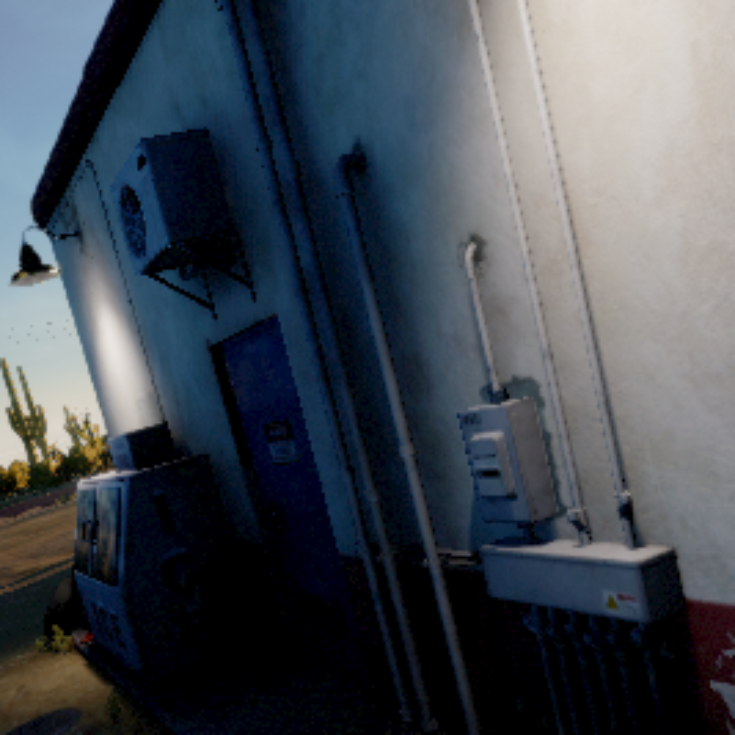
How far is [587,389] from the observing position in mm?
3033

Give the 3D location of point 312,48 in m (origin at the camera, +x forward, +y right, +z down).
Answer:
(4.04, -0.27, -1.27)

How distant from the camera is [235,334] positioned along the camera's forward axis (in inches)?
215

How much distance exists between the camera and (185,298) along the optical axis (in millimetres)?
6033

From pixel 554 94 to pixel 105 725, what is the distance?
4.78 metres

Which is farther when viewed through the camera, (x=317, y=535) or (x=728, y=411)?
(x=317, y=535)

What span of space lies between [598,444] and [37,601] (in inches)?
443

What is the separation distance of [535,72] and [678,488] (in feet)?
4.25

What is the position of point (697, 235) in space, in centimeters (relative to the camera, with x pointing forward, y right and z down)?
(260, 84, -31)

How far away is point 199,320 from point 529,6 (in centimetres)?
341

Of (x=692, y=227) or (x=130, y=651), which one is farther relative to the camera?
(x=130, y=651)

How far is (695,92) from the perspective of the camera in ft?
8.37

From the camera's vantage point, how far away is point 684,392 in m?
2.72

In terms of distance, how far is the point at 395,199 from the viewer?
148 inches

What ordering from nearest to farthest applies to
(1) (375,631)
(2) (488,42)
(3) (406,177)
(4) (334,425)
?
(2) (488,42), (3) (406,177), (4) (334,425), (1) (375,631)

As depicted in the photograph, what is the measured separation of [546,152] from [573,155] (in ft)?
0.38

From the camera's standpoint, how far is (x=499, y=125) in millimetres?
3098

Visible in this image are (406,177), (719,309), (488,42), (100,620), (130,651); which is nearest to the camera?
(719,309)

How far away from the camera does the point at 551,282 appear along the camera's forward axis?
10.1ft

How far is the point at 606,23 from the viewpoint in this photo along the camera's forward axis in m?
2.75

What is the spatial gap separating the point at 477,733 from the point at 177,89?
3.88 meters

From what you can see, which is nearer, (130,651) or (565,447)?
(565,447)

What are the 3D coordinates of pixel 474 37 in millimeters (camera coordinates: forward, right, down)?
(3197, 308, -1006)
